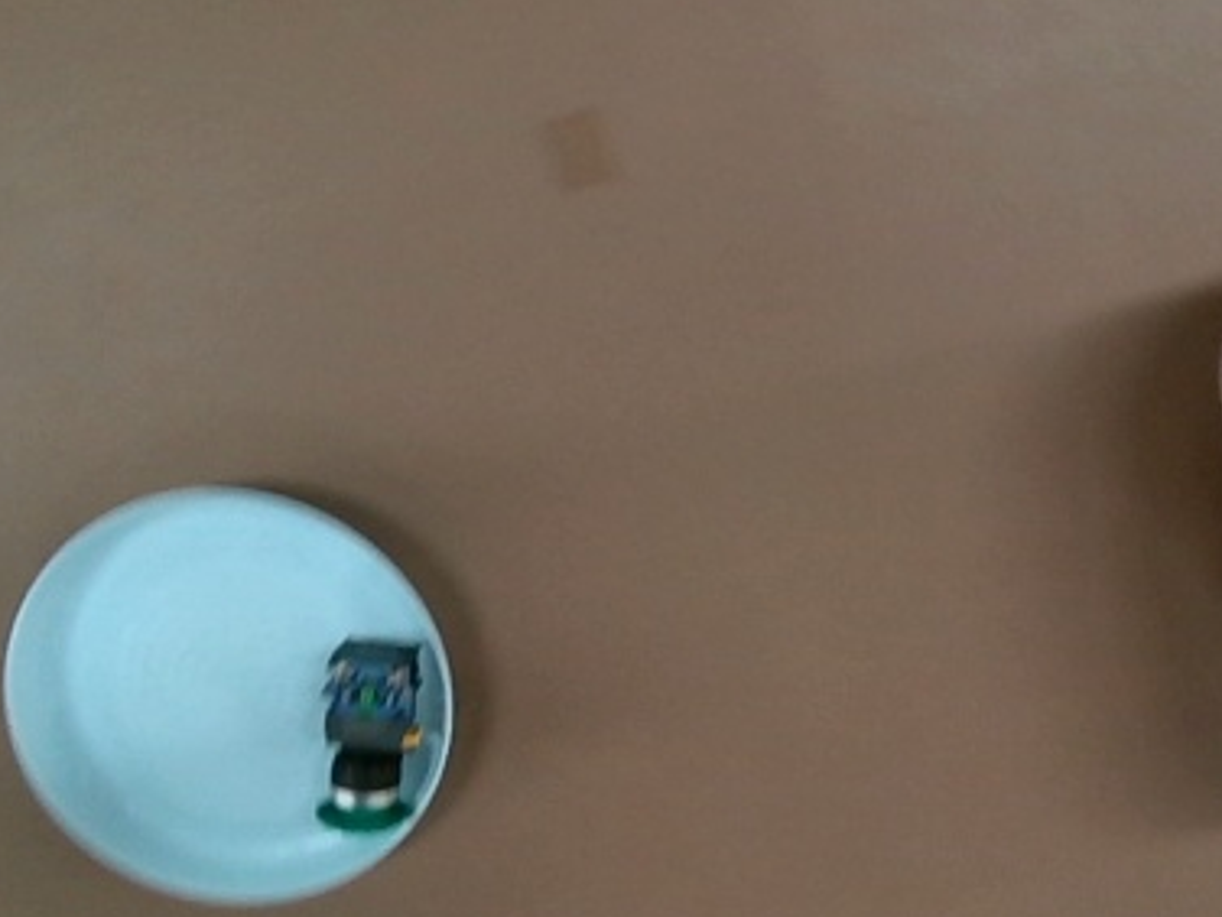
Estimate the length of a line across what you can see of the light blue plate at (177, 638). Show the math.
Actual span ≈ 18.5 cm
Edges: (227, 489), (227, 902)
Span in pixels = 902 - 489 = 413 px
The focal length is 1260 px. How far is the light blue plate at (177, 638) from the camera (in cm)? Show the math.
Depth = focal length * actual span / span in pixels = 1260 * 18.5 / 413 = 56.4 cm
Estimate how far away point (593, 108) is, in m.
0.510
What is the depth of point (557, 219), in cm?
51.9
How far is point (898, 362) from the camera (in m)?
0.541
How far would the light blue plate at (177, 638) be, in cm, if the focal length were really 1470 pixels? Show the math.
Depth = focal length * actual span / span in pixels = 1470 * 18.5 / 413 = 65.8 cm
